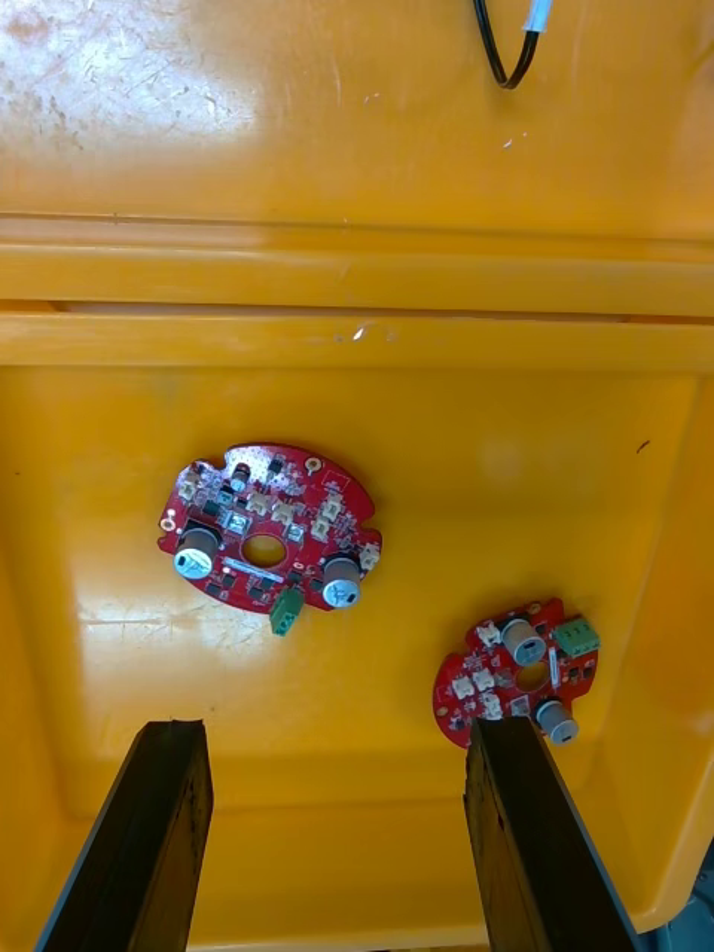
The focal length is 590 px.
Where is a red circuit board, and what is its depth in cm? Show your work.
Position in the image: (502, 692)
Endpoints: (433, 697), (564, 653)
Span in the image = sqrt((564 - 433)^2 + (697 - 653)^2) = 138 px
True span: about 7.0 cm
Depth = focal length * true span / span in the image = 590 * 7.0 / 138 = 29.9 cm
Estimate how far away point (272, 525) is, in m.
0.245
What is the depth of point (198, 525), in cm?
24.4
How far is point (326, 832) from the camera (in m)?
0.323
